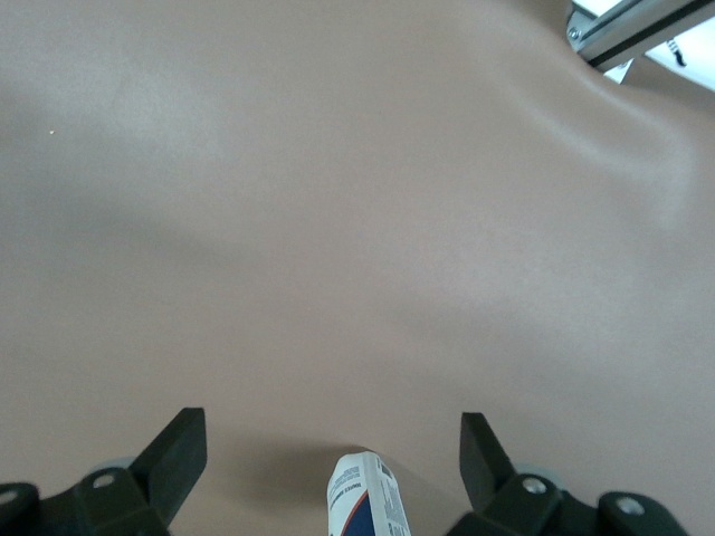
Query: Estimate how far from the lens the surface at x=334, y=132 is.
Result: 43.6 cm.
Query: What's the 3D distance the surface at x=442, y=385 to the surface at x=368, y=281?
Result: 14.5 cm.
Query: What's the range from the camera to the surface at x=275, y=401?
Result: 46.6 cm.
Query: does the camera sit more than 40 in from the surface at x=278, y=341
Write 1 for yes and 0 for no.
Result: 0
